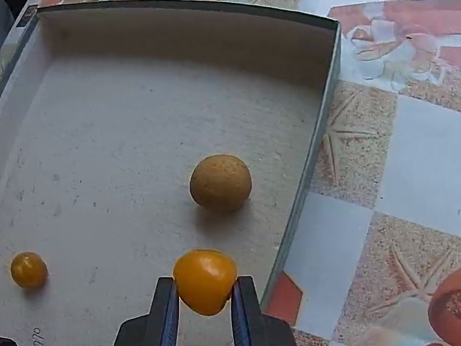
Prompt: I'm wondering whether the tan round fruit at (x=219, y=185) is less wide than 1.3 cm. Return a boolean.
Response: False

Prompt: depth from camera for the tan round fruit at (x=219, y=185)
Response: Around 16.1 cm.

